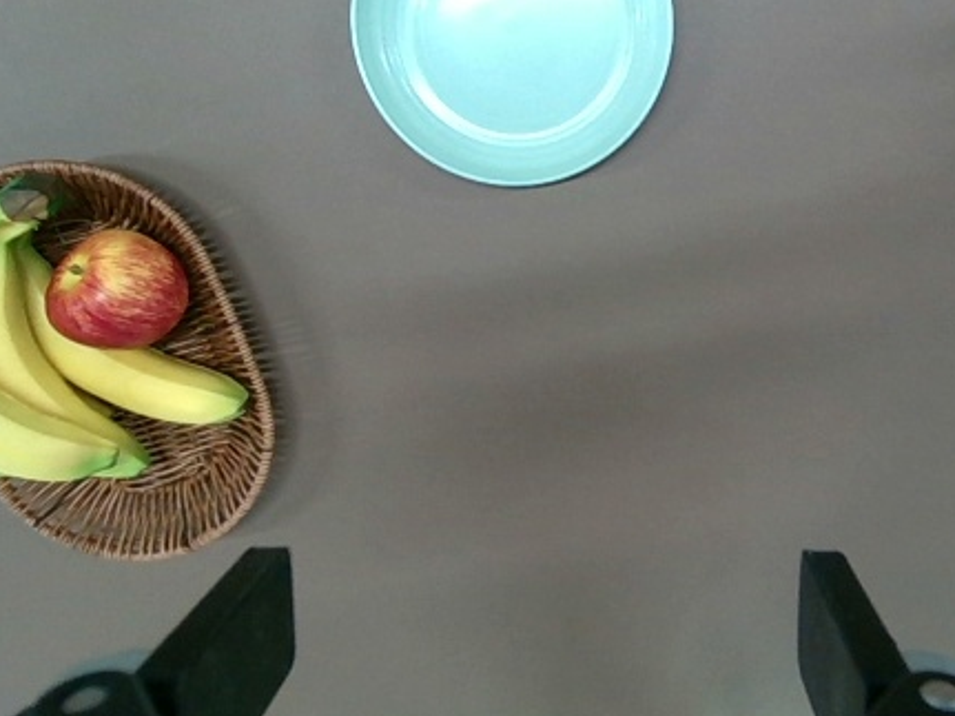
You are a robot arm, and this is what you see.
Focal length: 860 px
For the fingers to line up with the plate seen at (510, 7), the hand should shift 4.9 cm left.
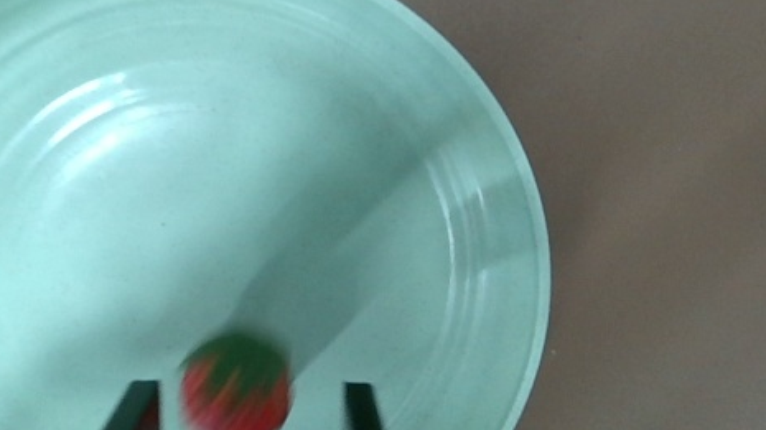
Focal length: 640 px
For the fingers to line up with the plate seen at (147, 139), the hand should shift 3.0 cm left.
